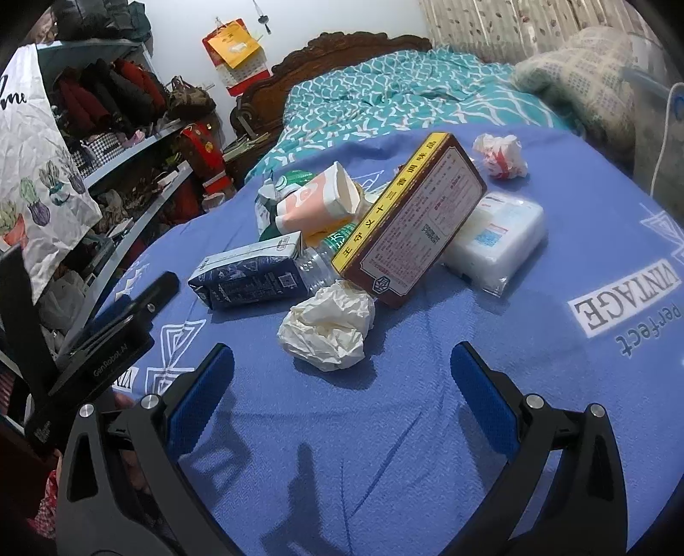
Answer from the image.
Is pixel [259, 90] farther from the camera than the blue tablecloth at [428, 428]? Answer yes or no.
Yes

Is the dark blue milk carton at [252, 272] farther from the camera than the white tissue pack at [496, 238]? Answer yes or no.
Yes

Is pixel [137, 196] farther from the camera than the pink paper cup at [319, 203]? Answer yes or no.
Yes

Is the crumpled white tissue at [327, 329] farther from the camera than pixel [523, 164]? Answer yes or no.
No

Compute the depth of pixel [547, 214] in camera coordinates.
8.4 in

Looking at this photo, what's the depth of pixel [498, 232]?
6.8 in

